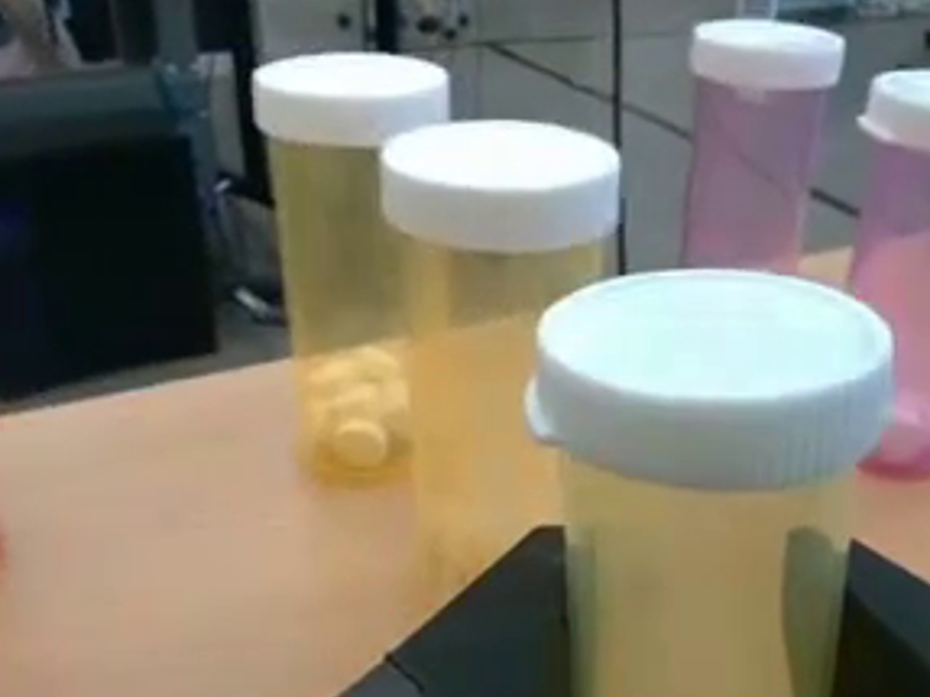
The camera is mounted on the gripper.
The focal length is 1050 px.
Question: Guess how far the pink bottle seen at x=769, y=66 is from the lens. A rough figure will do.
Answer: The depth is 181 millimetres.

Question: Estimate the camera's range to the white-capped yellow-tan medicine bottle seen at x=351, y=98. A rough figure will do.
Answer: Somewhere near 142 millimetres.

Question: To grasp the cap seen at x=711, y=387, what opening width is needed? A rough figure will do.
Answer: Somewhere near 26 millimetres.

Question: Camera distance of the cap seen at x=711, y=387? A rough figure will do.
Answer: Close to 75 millimetres.

